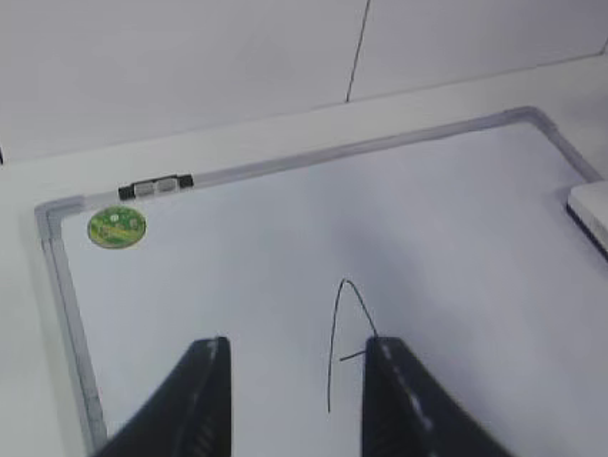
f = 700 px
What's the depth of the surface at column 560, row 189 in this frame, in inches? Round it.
Its depth is about 31 in.
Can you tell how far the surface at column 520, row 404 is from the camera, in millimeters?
The camera is 600 mm from the surface at column 520, row 404.
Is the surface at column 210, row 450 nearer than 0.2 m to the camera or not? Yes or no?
Yes.
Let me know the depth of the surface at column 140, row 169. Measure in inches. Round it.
29 in or so.
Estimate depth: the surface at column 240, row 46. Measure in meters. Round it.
The depth is 0.72 m.
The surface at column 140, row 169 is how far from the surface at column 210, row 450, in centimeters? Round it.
About 66 cm, straight-line.
